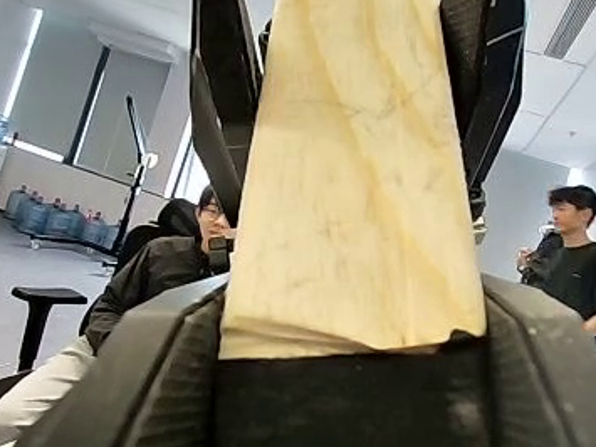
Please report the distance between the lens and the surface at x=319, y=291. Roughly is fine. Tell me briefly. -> The z-distance from the camera to the surface at x=319, y=291 is 0.08m.
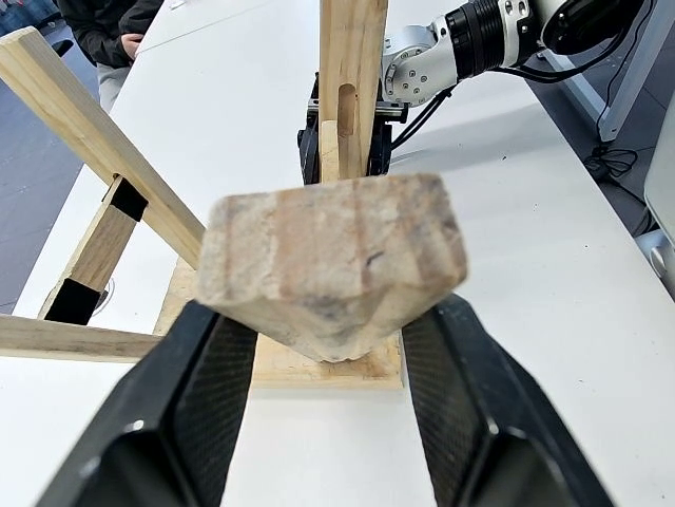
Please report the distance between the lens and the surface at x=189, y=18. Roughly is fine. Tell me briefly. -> The z-distance from the camera to the surface at x=189, y=18 is 0.80m.
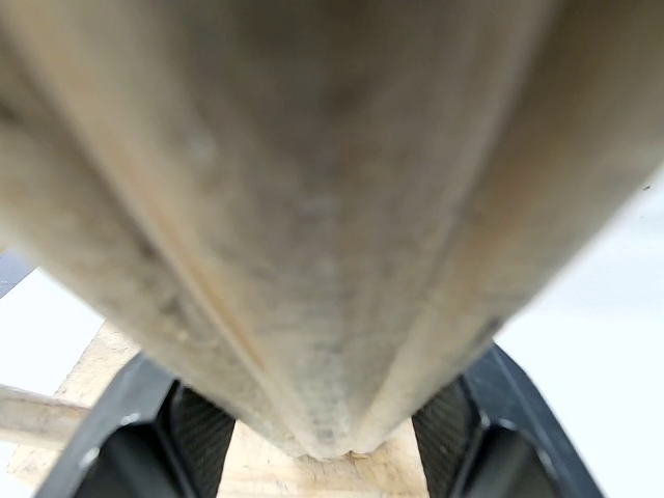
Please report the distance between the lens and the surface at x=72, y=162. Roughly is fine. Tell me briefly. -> The z-distance from the camera to the surface at x=72, y=162 is 0.04m.
